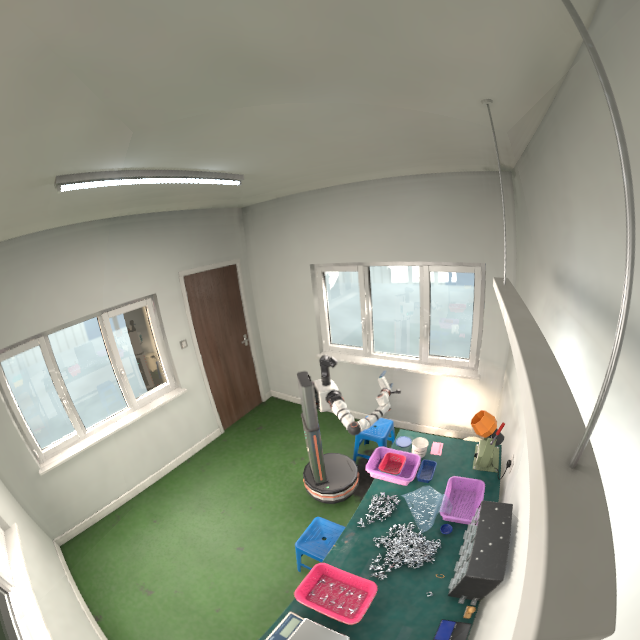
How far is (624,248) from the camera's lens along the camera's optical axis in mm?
332

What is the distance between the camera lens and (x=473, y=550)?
0.701m

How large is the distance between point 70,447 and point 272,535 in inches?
78.88

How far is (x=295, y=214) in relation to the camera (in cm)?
287.8

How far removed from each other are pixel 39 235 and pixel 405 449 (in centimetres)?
327.0

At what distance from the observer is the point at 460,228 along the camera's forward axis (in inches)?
81.88

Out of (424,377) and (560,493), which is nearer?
(560,493)

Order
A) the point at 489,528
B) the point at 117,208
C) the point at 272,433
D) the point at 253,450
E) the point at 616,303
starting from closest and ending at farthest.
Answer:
the point at 616,303
the point at 489,528
the point at 117,208
the point at 253,450
the point at 272,433

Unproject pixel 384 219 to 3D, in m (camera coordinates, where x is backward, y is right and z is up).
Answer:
(-2.410, 0.599, 0.933)

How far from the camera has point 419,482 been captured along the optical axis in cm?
142.8

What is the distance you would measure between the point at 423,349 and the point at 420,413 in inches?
29.88

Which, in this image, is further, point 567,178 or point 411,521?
point 411,521

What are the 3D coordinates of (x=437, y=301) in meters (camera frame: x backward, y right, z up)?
(-4.054, 1.834, 0.289)

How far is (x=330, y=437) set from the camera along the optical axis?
9.858 ft

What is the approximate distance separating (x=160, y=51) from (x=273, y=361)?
11.935 ft

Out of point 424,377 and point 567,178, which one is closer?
point 567,178

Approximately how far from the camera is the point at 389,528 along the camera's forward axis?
1.148m

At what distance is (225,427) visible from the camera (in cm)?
325.4

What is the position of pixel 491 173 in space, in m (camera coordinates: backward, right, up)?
(-1.774, 1.430, 1.221)

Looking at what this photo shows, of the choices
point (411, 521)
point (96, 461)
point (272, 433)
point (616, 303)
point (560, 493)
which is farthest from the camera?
point (272, 433)

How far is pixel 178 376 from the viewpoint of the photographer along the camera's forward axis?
8.731ft

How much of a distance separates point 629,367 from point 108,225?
3119 mm

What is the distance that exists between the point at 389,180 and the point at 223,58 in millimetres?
2110
